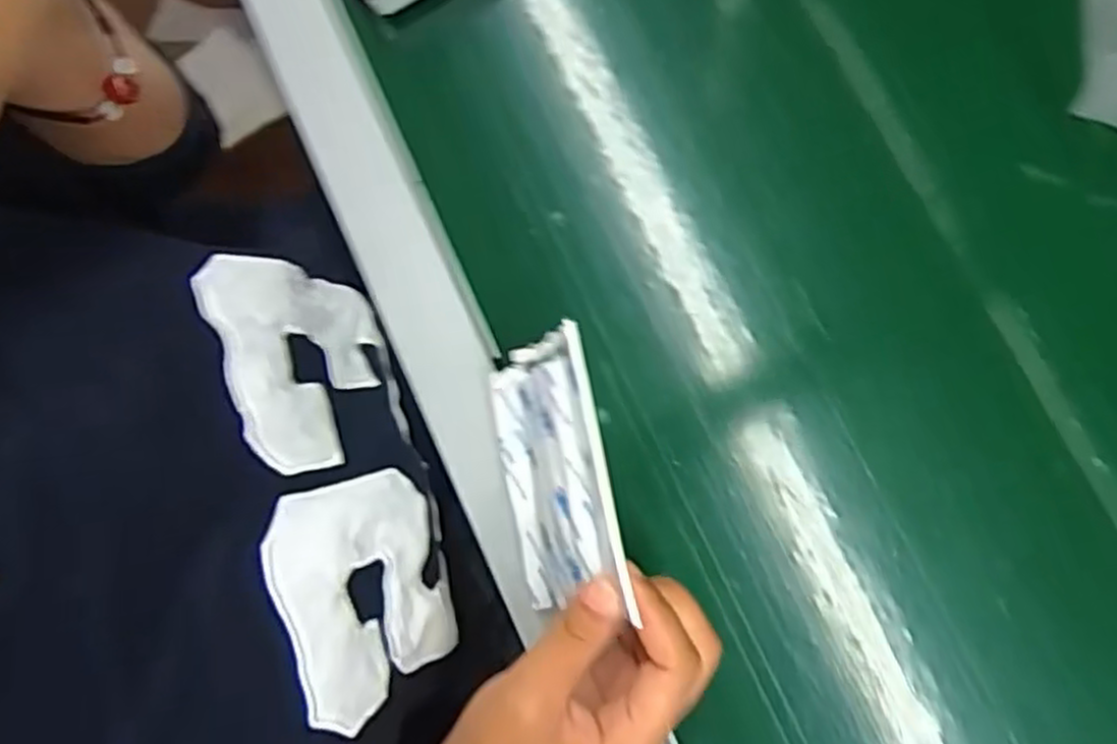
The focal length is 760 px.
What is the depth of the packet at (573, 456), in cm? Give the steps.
Edges: (569, 319), (635, 629)
True size ≈ 13.2 cm
Size in the image = √((635 - 569)² + (629 - 319)²) = 317 px
Depth = focal length · true size / size in the image = 760 · 13.2 / 317 = 31.6 cm
